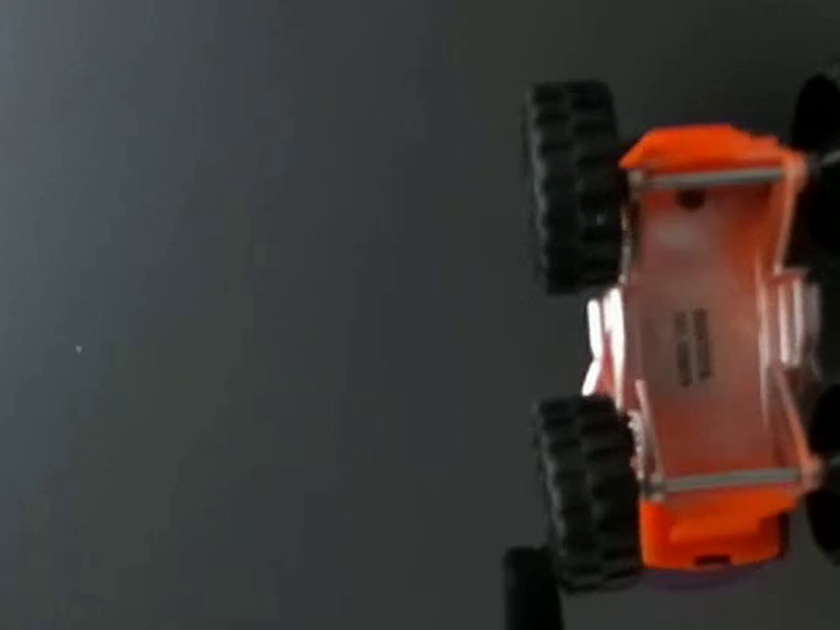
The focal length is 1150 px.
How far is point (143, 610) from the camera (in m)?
0.23
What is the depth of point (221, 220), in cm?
19.3
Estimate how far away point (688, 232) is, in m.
0.15
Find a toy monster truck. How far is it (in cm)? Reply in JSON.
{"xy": [702, 436], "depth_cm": 15.5}
